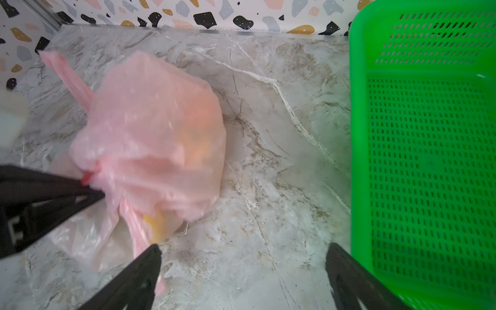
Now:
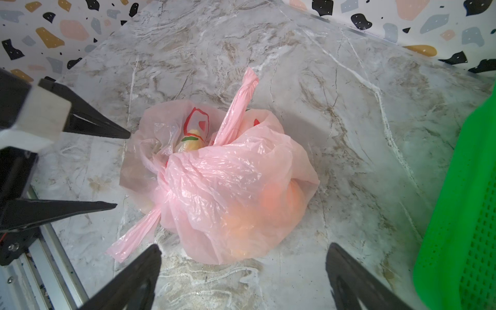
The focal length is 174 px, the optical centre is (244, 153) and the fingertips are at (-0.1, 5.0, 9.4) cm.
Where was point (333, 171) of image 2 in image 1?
[257, 180]
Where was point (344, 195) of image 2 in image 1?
[274, 200]
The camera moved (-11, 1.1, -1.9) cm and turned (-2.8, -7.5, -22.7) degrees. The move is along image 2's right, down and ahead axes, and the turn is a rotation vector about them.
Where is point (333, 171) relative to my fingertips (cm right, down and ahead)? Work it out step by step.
Same point in image 1: (257, 180)
Lens distortion: small
Corrected for the turn = (257, 180) rotated by (2.8, 7.5, 22.7) degrees = (270, 179)
Shift in x = 270 - 333 = -63 px
Pixels from centre = 270 - 244 = 26 px
Depth = (focal length * move right - pixels from centre * move ahead) / shift = (174 * (-11) - 26 * (-1.9)) / (-63) = (-1914 - (-49.4)) / (-63) = -1864.6 / (-63) = 29.6 cm
Right of the camera ~ 15.3 cm
Down from the camera ~ 2.9 cm
Offset = (right, down, depth) - fingertips = (15.3, 2.9, 29.6) - (-0.1, 5.0, 9.4) = (15.4, -2.1, 20.2) cm
Would closing now pinch that exact spot? no
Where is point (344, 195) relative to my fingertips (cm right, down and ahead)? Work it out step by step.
Same point in image 1: (274, 200)
Lens distortion: small
Corrected for the turn = (274, 200) rotated by (2.8, 7.5, 22.7) degrees = (278, 205)
Shift in x = 278 - 344 = -66 px
Pixels from centre = 278 - 244 = 34 px
Depth = (focal length * move right - pixels from centre * move ahead) / shift = (174 * (-11) - 34 * (-1.9)) / (-66) = (-1914 - (-64.6)) / (-66) = -1849.4 / (-66) = 28.0 cm
Right of the camera ~ 16.2 cm
Down from the camera ~ 6.4 cm
Offset = (right, down, depth) - fingertips = (16.2, 6.4, 28.0) - (-0.1, 5.0, 9.4) = (16.3, 1.4, 18.6) cm
Would closing now pinch that exact spot? no
